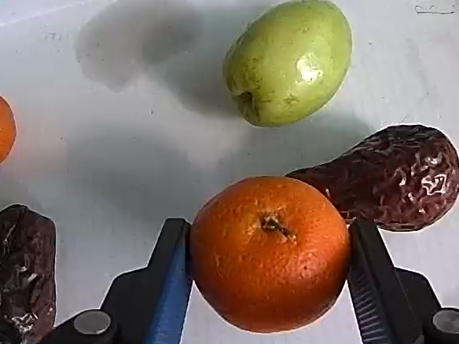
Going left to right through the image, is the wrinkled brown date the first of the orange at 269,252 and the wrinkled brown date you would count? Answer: No
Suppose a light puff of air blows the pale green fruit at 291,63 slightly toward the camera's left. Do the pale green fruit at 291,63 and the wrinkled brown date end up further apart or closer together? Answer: Further apart
